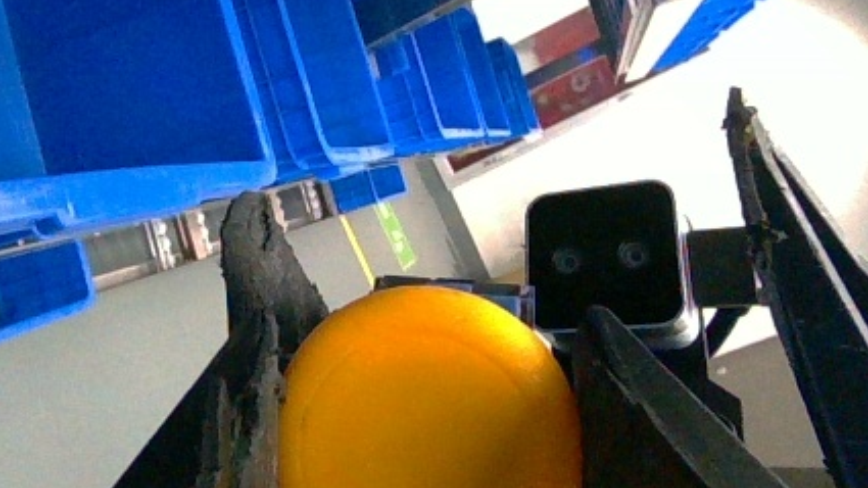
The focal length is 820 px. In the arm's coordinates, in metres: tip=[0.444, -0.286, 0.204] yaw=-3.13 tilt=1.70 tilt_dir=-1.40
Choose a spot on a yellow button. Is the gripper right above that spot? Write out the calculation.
Yellow button: at (429, 454)
Where the gripper would land: (415, 324)
Error right in the picture: about 0.005 m
Error up in the picture: about -0.016 m
Picture right, in the arm's axes = (cos(yaw), sin(yaw)) = (cos(-3.13), sin(-3.13)) = (-1.000, -0.012)
Picture up, in the arm's axes = (-sin(yaw), cos(yaw)) = (0.012, -1.000)
Move = error right * picture right + error up * picture up = 0.005 * (-1.000, -0.012) + (-0.016) * (0.012, -1.000) = (-0.005, 0.016) m
New position = tip + move = (0.444, -0.286) + (-0.005, 0.016) = (0.439, -0.270) m
Distance to move = sqrt((-0.005)^2 + 0.016^2) = 0.017 m
Lined up (within 0.02 m)? 0.017 < 0.02, so yes
